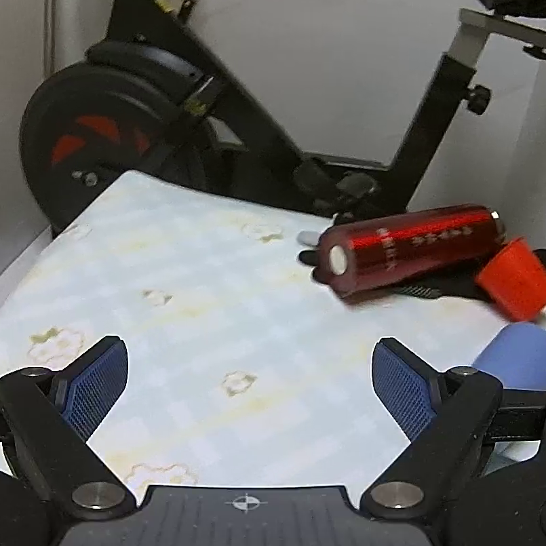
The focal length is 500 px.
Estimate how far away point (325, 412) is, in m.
0.33
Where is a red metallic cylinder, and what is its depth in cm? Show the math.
Location: (360, 255)
Edges: (404, 214), (415, 274)
Size in pixels = sqrt((415 - 404)^2 + (274 - 214)^2) = 61 px
Actual size: about 5.4 cm
Depth = focal length * actual size / size in pixels = 500 * 5.4 / 61 = 44.3 cm
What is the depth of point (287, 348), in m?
0.38
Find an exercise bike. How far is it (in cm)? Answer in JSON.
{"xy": [142, 102], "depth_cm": 81.8}
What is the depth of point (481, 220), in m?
0.45
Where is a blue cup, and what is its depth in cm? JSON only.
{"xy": [522, 353], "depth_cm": 30.2}
